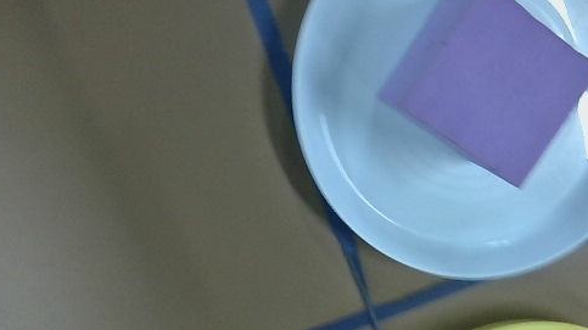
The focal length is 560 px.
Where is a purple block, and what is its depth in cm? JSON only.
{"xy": [486, 76], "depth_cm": 23.8}
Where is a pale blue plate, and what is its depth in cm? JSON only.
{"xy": [420, 203], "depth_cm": 30.7}
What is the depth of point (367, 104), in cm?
29.3
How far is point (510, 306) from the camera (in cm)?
33.2
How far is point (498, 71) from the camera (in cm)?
23.8
